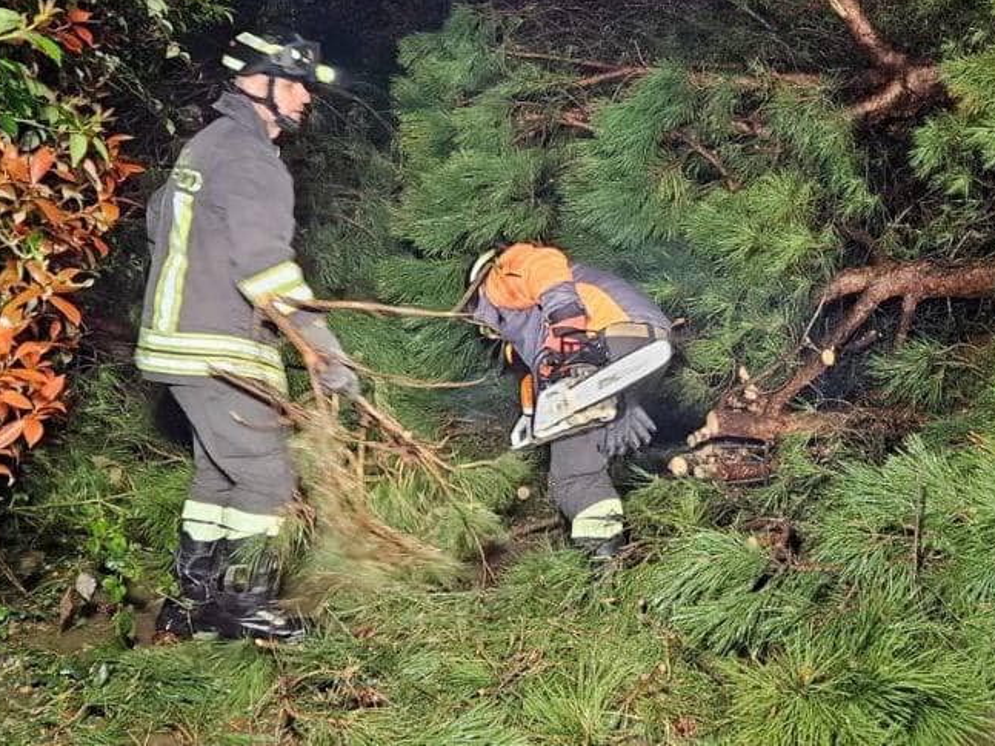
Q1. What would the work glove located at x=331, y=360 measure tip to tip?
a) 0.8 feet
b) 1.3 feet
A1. a

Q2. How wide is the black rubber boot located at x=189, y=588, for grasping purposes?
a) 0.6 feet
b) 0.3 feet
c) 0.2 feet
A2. b

